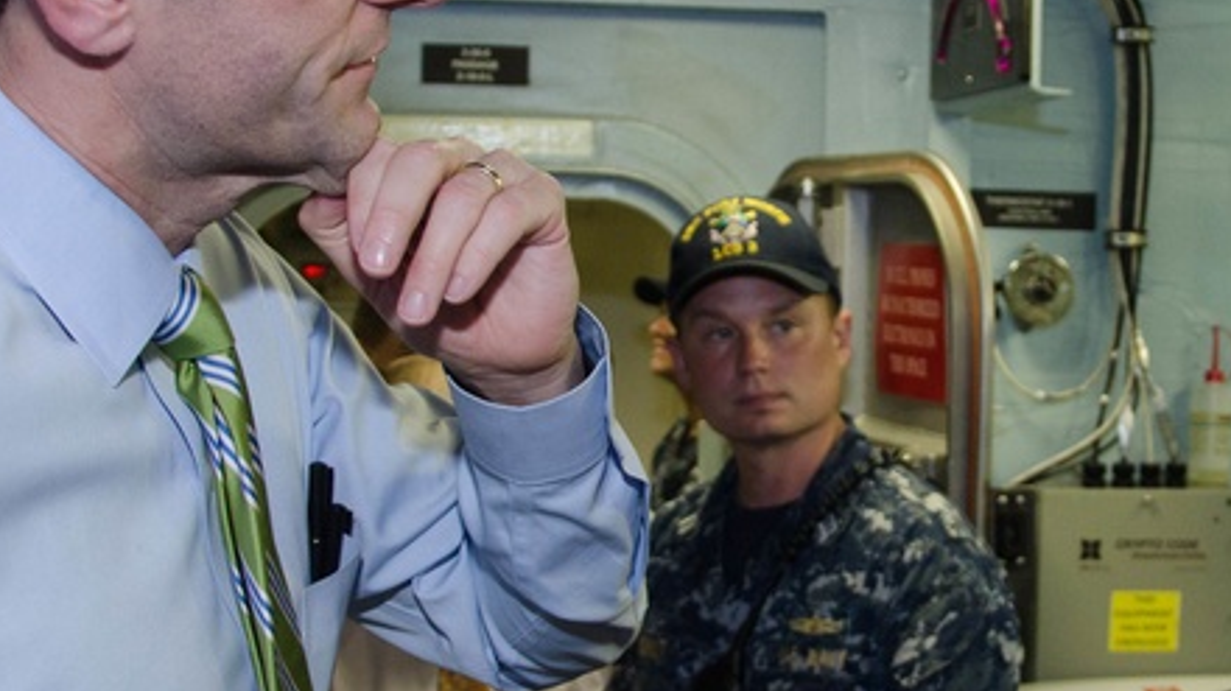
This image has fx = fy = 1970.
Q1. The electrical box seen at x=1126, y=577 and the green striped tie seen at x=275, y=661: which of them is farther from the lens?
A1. That's the electrical box.

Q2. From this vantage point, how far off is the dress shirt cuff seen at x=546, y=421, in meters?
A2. Roughly 0.970 m from the viewpoint.

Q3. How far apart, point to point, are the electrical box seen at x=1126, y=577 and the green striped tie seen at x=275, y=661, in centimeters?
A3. I get 161.1 cm.

